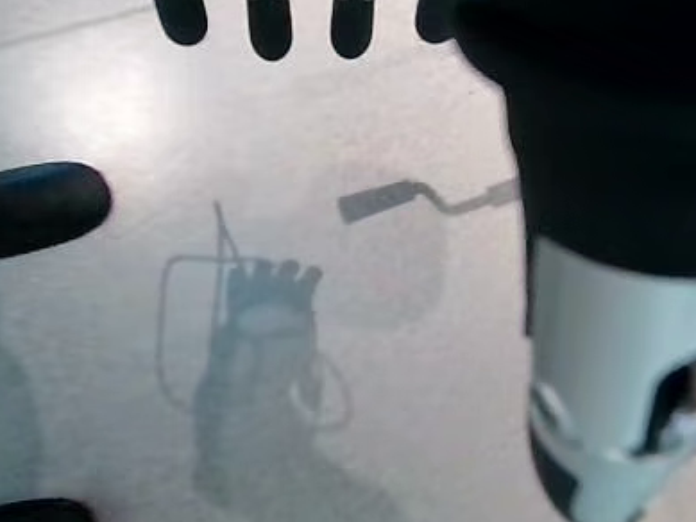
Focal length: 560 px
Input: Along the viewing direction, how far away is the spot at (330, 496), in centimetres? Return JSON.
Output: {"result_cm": 53}
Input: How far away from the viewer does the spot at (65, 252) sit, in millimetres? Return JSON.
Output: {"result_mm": 491}
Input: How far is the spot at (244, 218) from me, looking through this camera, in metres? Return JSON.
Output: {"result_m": 0.53}
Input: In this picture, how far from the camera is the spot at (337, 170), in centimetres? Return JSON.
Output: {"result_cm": 55}
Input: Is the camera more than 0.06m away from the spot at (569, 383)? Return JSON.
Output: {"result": true}
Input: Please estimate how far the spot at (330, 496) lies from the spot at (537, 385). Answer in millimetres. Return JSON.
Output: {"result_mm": 477}
